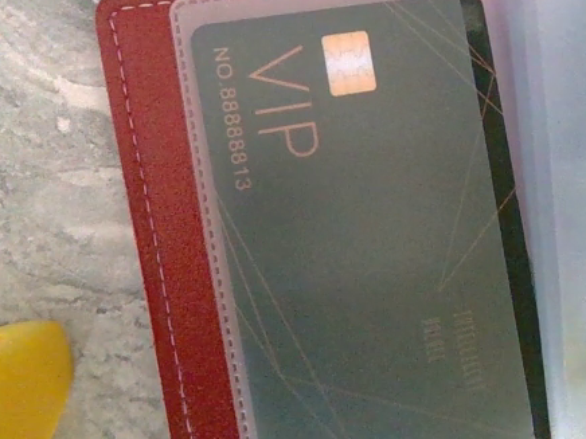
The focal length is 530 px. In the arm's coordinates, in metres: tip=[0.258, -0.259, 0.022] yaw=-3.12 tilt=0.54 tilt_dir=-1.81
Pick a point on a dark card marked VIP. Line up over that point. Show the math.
Dark card marked VIP: pixel (355, 259)
Going straight down, the gripper lands at: (329, 350)
Error right in the image ~ 0.004 m
Error up in the image ~ 0.016 m
Image right, in the arm's axes = (cos(yaw), sin(yaw)) = (cos(-3.12), sin(-3.12)) = (-1.000, -0.022)
Image up, in the arm's axes = (-sin(yaw), cos(yaw)) = (0.022, -1.000)
Move = error right * image right + error up * image up = 0.004 * (-1.000, -0.022) + 0.016 * (0.022, -1.000) = (-0.004, -0.016) m
Goal = tip + move = (0.258, -0.259) + (-0.004, -0.016) = (0.254, -0.275) m
Distance to move = sqrt((-0.004)**2 + (-0.016)**2) = 0.016 m
Lined up already (within 0.02 m)? 0.016 < 0.02, so yes
